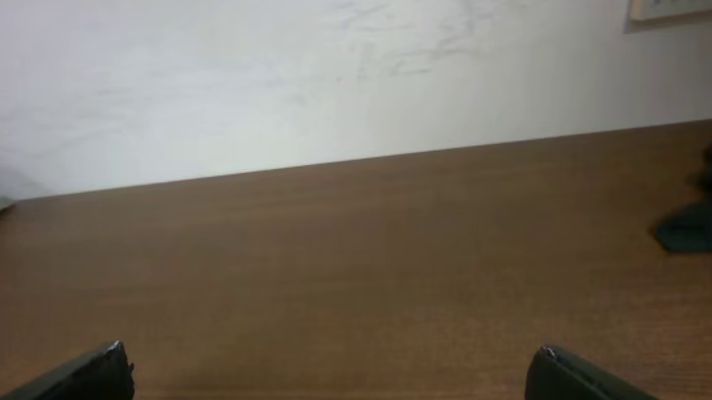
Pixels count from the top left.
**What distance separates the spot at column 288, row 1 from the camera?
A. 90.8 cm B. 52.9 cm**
B.

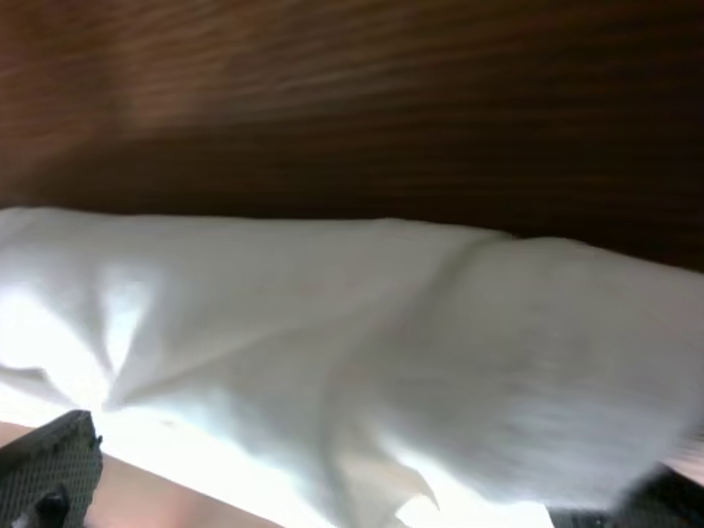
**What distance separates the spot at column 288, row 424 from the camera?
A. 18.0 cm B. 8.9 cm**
B.

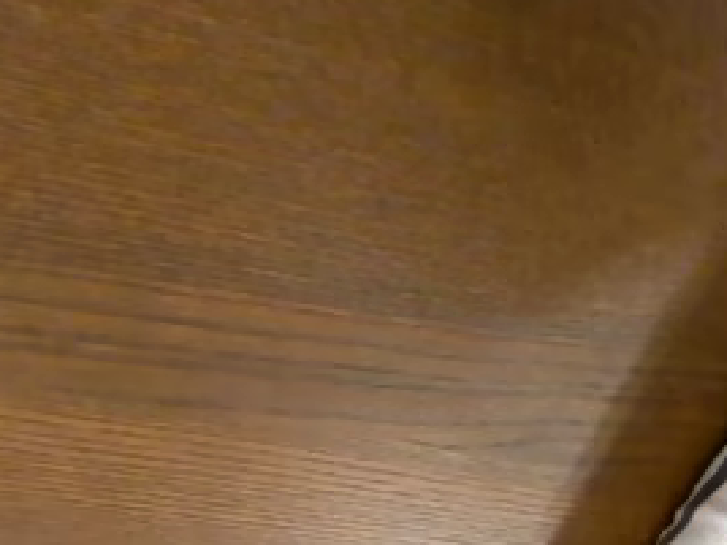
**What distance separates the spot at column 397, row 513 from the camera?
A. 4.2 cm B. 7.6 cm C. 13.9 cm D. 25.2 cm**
D.

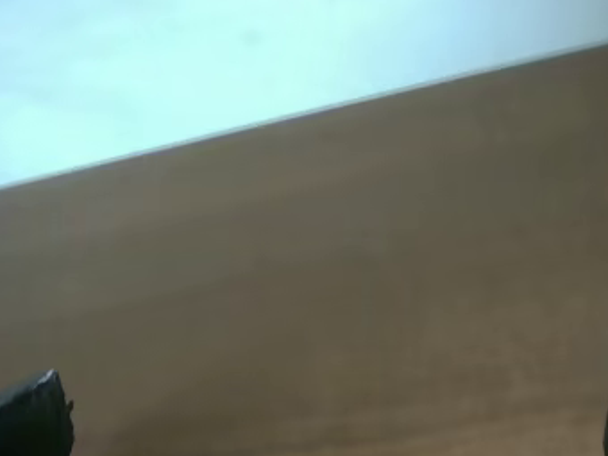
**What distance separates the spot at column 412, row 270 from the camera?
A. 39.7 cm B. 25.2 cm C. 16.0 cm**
A.

